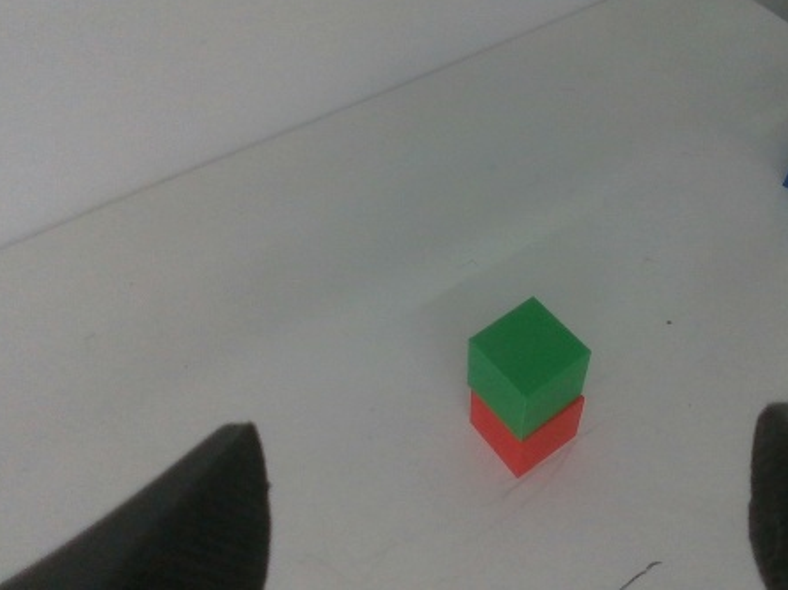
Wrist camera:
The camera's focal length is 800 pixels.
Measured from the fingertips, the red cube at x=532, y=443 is 0.375 m away.
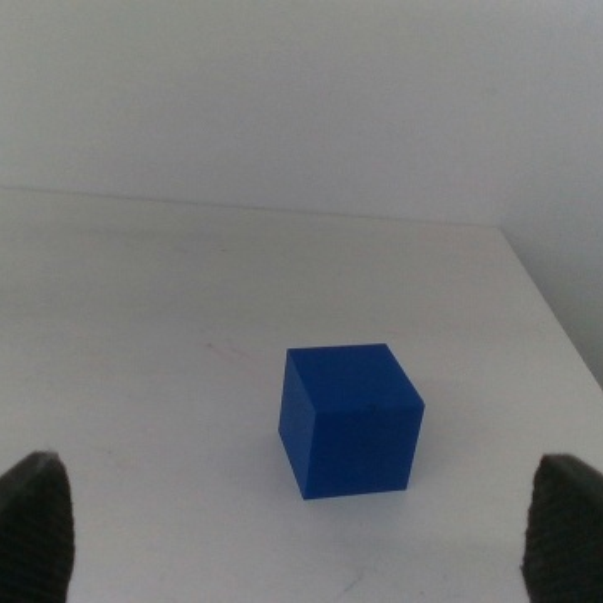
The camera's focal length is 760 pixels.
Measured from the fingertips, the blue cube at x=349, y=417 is 0.211 m away.
